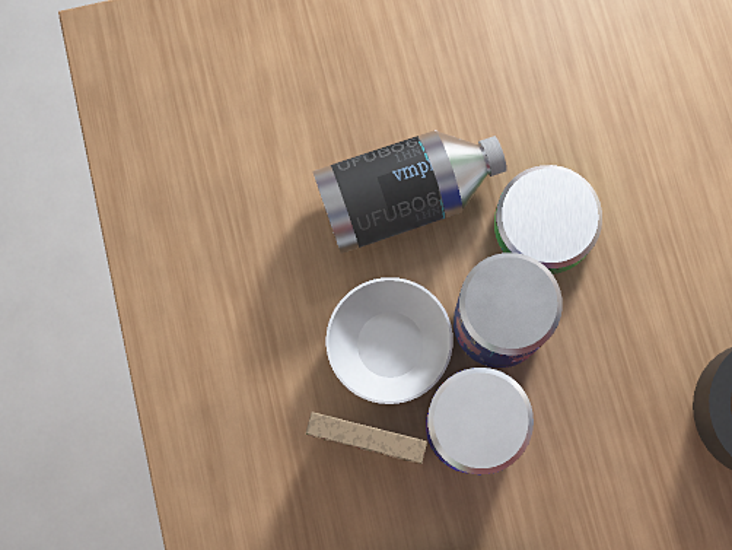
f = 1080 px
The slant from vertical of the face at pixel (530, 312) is 90 degrees.
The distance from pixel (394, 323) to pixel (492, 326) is 12.8 centimeters.
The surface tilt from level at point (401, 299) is 48 degrees.
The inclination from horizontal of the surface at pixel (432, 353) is 46 degrees.
